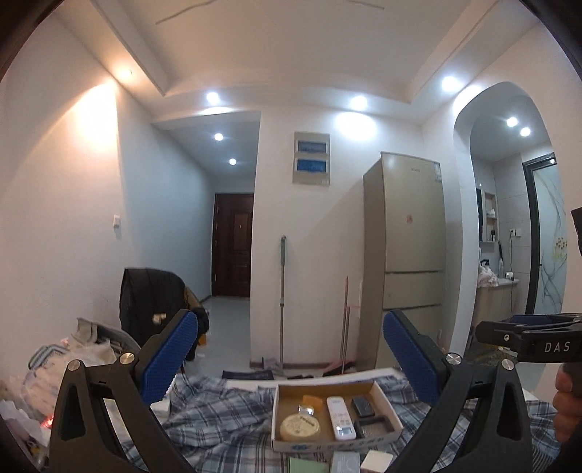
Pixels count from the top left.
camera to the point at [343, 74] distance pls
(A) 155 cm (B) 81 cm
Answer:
(A)
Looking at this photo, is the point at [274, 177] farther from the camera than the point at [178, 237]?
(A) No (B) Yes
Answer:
(A)
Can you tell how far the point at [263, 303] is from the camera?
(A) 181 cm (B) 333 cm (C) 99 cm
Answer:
(A)
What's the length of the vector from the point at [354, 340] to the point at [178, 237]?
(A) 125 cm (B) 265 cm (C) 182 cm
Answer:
(B)
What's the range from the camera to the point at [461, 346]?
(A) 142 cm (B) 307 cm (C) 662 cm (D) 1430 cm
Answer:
(A)
